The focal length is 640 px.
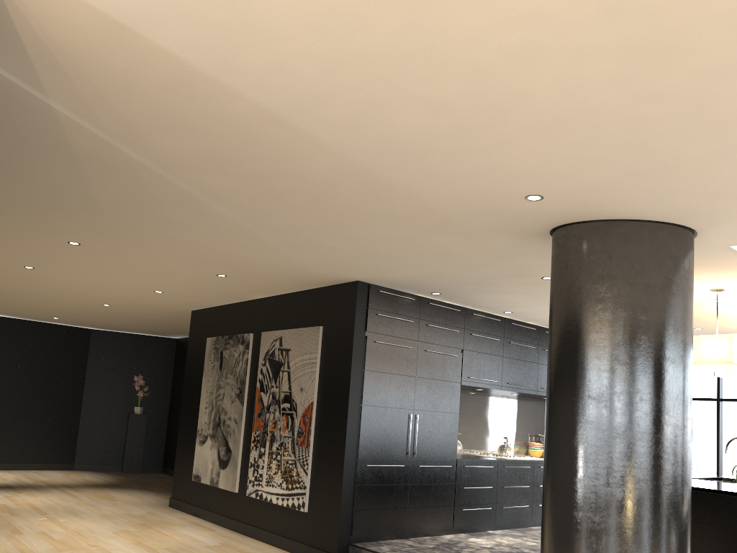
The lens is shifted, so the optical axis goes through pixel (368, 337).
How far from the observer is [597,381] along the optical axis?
3833 mm

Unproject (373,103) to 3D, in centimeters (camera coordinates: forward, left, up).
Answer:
(270, -2, 99)

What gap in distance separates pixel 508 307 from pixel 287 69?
16.3 ft

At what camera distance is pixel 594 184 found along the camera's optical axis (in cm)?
340

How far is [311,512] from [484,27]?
5.08 m

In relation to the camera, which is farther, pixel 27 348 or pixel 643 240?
pixel 27 348

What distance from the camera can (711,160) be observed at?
301 centimetres

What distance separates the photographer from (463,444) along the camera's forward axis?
809 cm

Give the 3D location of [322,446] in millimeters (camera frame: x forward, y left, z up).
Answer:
(6293, 460, -1083)

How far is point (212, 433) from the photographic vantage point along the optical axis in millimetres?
7994

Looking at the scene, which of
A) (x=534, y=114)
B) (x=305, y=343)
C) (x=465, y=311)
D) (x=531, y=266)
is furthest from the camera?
(x=465, y=311)

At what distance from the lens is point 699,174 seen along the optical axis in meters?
3.17

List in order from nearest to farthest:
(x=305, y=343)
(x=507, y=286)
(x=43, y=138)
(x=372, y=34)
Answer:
1. (x=372, y=34)
2. (x=43, y=138)
3. (x=507, y=286)
4. (x=305, y=343)

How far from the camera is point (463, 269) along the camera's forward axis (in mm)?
5487

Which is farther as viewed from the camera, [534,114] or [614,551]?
[614,551]

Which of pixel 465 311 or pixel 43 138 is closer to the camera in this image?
pixel 43 138

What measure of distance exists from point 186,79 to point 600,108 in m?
1.71

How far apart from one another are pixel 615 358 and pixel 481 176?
1.39 metres

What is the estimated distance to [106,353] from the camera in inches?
493

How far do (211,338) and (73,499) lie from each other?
300cm

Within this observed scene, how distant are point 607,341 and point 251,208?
2.42 m

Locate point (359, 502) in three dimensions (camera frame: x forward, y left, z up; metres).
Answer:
(6.07, 0.09, -1.57)

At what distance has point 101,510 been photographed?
8.02 meters
